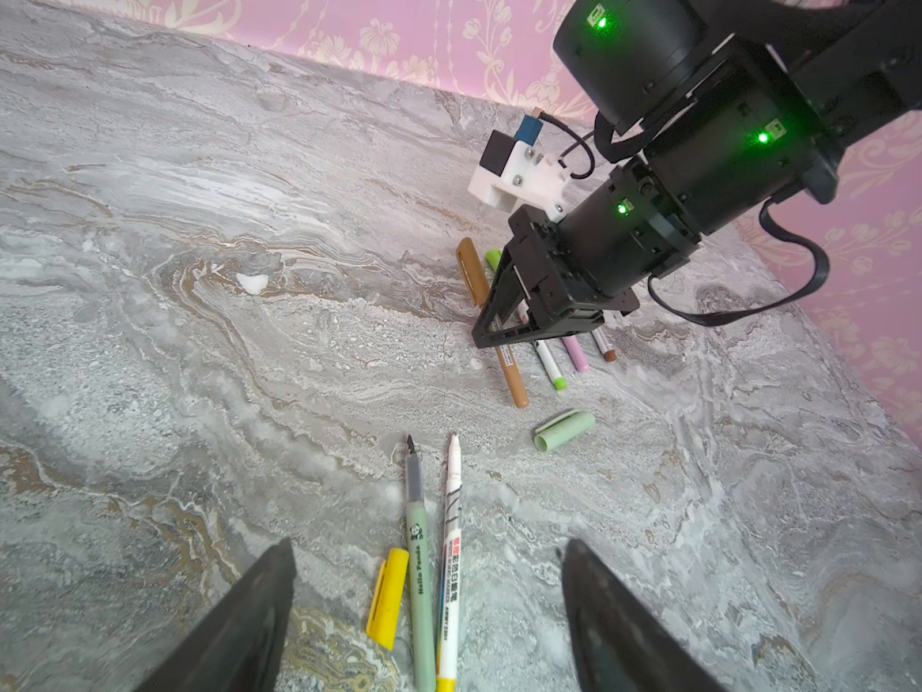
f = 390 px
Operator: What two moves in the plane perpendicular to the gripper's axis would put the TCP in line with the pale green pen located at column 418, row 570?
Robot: 0.4 centimetres left, 11.5 centimetres down
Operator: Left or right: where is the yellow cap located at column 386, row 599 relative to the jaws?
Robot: Left
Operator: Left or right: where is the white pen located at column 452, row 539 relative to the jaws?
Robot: Right
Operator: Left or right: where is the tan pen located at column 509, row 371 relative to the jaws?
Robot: Right
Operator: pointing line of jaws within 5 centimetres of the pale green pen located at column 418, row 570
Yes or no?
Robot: No
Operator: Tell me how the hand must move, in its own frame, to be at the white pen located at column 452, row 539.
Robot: 1.6 centimetres right, 11.3 centimetres down, 9.3 centimetres forward
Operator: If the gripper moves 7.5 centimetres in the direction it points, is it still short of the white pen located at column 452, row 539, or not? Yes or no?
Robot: Yes
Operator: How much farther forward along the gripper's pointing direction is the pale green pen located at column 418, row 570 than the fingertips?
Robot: 7.7 centimetres
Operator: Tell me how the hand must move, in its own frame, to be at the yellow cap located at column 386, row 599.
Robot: 2.0 centimetres left, 11.7 centimetres down, 6.3 centimetres forward
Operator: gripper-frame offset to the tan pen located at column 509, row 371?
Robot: 6.7 centimetres right, 7.0 centimetres down, 20.0 centimetres forward
